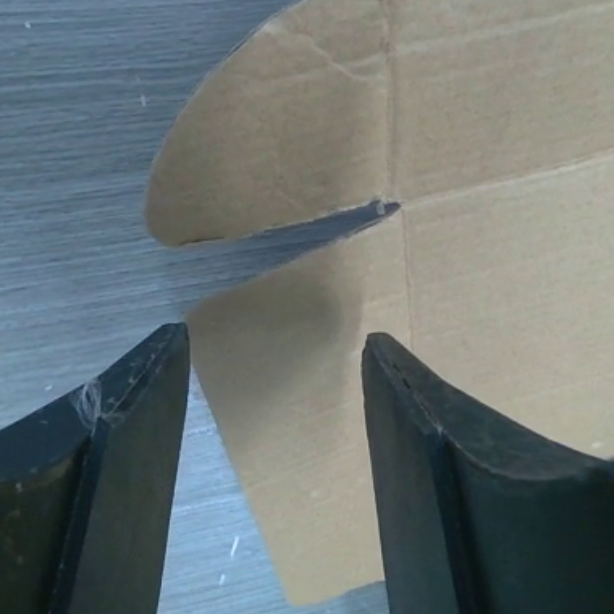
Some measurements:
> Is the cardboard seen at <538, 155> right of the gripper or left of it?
Should be right.
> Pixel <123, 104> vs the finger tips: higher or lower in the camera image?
Pixel <123, 104> is higher in the camera image.
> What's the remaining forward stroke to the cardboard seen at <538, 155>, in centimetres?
About 2.8 cm, forward only.
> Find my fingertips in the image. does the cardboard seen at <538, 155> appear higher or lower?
In the image, the cardboard seen at <538, 155> appears higher than the fingertips.
